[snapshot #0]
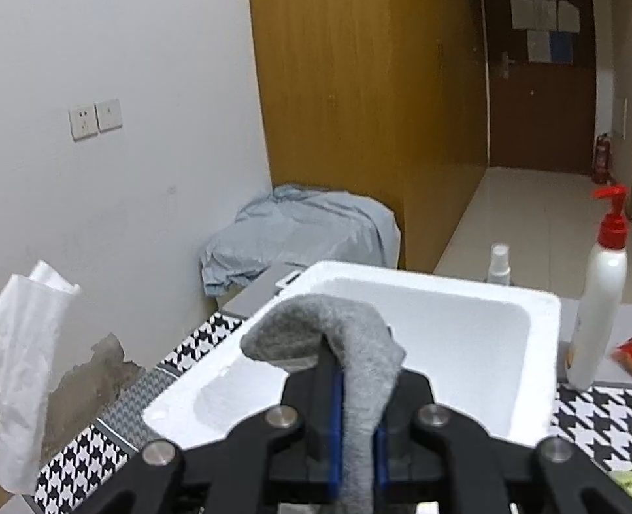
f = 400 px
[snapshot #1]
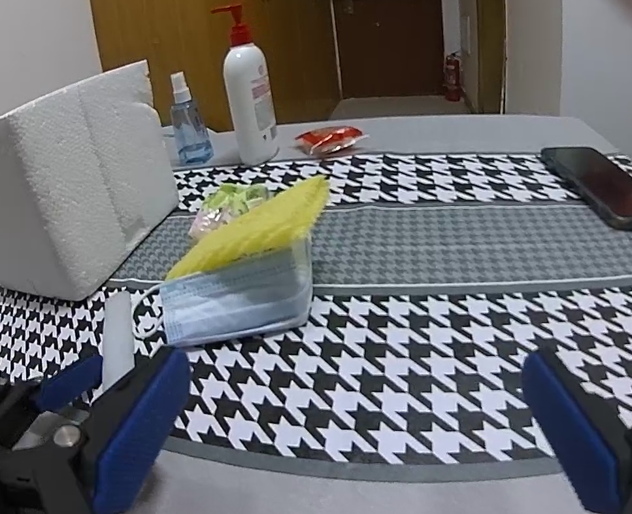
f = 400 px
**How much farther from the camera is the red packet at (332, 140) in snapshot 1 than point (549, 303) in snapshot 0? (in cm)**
24.9 centimetres.

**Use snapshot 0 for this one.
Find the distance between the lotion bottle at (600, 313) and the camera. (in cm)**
About 28.2 centimetres.

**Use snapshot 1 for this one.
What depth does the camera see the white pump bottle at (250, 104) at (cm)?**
About 44.0 centimetres.

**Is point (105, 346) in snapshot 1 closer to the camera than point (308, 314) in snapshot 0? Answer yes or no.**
No.

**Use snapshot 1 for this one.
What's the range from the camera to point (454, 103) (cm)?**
About 327.9 centimetres.

